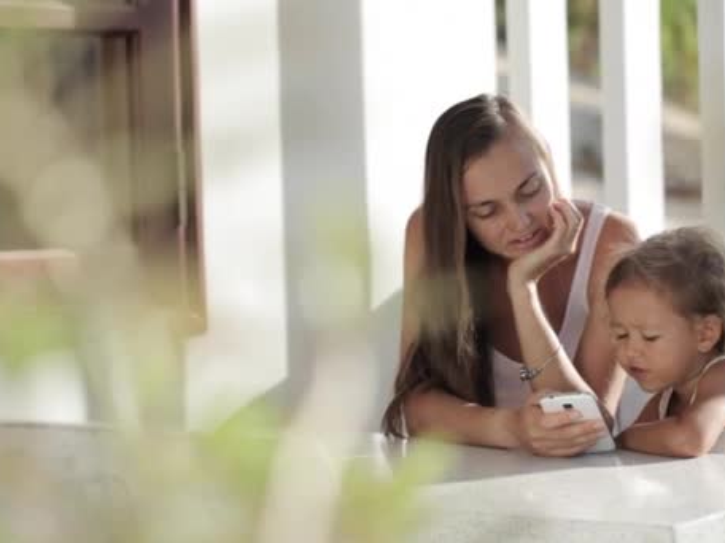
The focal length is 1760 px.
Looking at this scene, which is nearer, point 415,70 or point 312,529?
point 312,529

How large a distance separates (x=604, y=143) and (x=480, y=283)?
1100 mm

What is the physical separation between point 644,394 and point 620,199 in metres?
0.85

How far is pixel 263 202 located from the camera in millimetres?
3510

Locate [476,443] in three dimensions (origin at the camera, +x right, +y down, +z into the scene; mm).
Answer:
(155, 235, 2406)

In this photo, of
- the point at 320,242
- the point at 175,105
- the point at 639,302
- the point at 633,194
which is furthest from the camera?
the point at 633,194

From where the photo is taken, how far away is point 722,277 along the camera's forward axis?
2.65 metres

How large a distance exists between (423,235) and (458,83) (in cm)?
118

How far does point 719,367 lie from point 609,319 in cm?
22

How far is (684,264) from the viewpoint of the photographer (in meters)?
2.61

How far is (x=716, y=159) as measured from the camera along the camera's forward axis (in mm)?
455

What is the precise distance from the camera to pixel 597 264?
9.86 ft

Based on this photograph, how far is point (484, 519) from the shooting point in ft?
4.62

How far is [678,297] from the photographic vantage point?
259 centimetres

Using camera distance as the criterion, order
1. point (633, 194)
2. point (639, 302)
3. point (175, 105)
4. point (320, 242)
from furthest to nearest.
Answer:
point (633, 194)
point (639, 302)
point (175, 105)
point (320, 242)

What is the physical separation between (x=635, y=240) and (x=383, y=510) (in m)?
2.54

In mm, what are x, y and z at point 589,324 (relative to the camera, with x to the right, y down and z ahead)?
(376, 88, 2923)

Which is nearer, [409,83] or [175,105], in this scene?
[175,105]

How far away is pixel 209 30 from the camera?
75 centimetres

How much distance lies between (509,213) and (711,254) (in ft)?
1.05

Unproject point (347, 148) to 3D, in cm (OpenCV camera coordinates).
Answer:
(-3, -26, 372)

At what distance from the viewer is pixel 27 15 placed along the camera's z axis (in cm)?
54

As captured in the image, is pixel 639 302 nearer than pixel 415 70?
Yes
